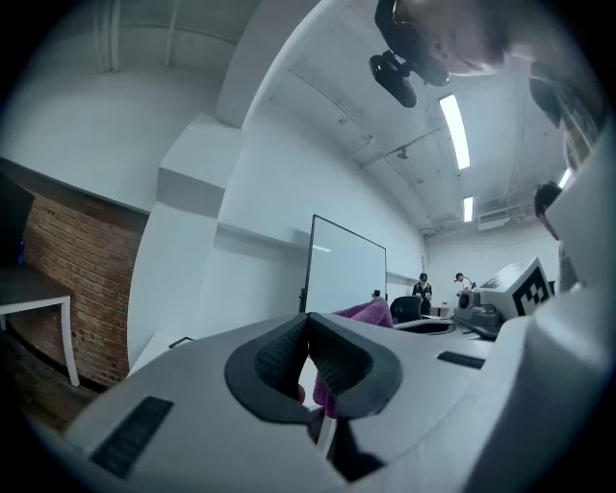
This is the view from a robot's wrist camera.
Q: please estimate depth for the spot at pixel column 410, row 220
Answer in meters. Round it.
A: approx. 3.45m
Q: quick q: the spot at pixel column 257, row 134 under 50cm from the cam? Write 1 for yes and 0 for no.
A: 0
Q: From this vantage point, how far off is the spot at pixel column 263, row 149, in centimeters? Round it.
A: approx. 113cm
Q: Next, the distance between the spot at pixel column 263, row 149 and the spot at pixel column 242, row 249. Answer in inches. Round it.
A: approx. 35in
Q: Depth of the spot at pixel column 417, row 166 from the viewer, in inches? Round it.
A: approx. 81in
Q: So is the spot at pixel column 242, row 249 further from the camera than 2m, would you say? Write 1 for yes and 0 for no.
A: 0
